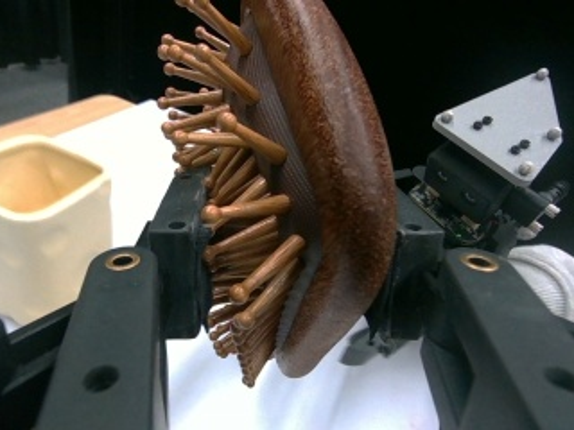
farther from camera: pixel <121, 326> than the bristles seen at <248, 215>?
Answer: no
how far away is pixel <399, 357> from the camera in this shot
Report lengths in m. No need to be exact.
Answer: 0.34
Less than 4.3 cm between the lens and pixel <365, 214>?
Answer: no
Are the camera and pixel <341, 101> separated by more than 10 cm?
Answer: no
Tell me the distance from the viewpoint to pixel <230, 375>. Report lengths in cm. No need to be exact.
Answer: 28
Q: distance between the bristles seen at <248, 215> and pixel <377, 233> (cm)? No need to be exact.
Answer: 3
